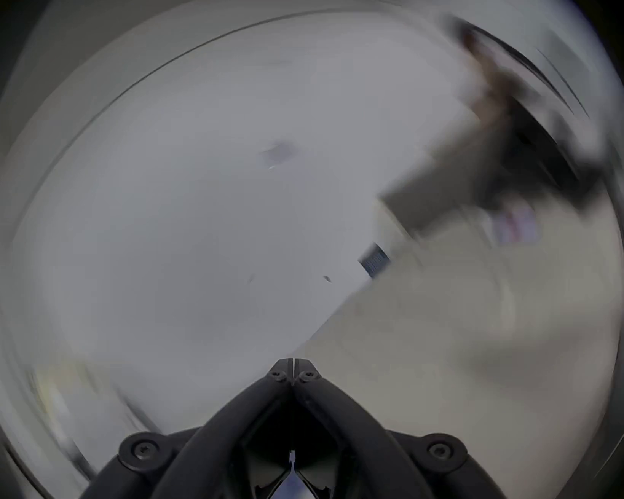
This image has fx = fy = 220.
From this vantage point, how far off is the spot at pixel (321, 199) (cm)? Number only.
130.8
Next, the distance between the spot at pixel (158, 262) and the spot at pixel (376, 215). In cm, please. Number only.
139.8
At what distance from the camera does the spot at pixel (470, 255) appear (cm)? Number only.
62.9
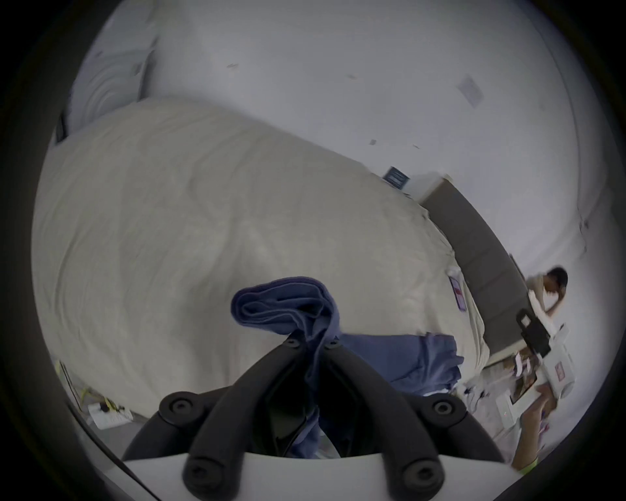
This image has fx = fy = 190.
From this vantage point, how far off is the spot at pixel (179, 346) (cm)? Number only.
18.5
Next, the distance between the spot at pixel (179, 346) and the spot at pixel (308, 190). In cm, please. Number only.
52.0
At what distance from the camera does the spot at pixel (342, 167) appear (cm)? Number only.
86.2
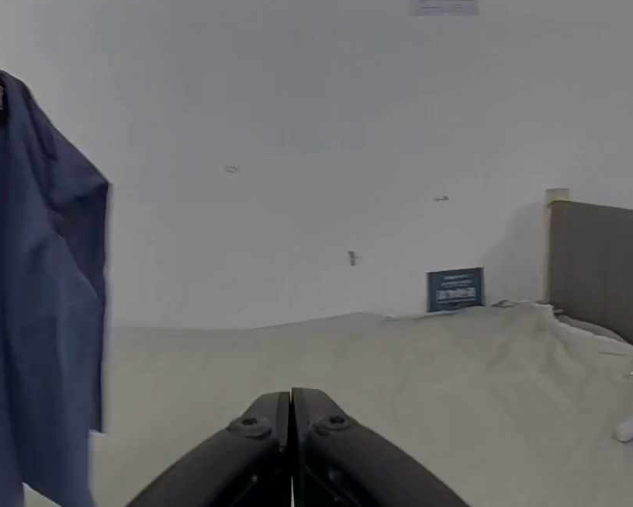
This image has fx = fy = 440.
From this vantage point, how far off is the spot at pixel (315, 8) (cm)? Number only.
116.6
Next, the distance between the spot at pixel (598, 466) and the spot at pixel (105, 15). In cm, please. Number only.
166.0
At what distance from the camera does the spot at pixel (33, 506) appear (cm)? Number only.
46.5
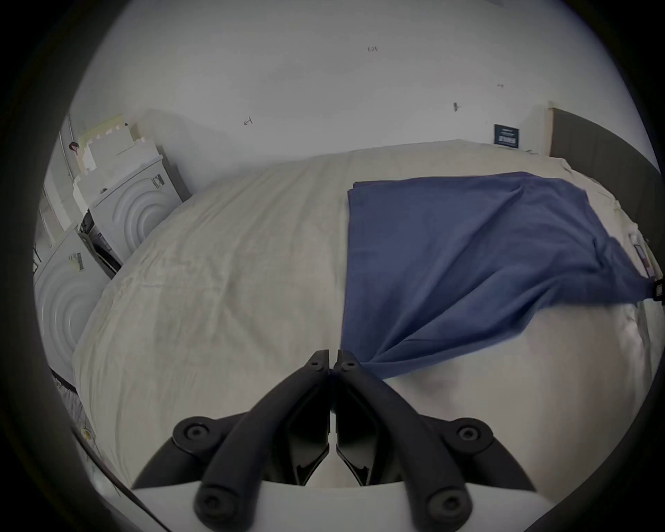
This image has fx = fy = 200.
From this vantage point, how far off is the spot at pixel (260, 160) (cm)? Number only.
89.1
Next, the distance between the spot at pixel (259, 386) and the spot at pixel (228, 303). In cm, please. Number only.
12.5
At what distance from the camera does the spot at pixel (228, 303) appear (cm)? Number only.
23.6
